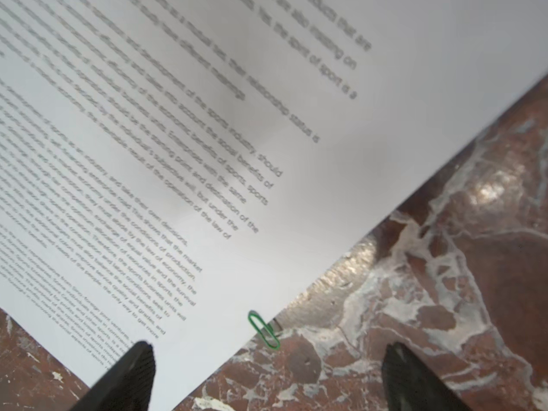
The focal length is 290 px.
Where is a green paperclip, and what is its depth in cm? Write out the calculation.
Location: (269, 336)
Endpoints: (250, 311), (278, 348)
Size in the image = √((278 − 250)² + (348 − 311)²) = 46 px
True size ≈ 2.5 cm
Distance = focal length × true size ÷ size in the image = 290 × 2.5 ÷ 46 = 15.8 cm
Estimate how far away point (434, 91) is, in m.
0.094
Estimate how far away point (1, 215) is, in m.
0.175
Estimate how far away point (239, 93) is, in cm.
11.1
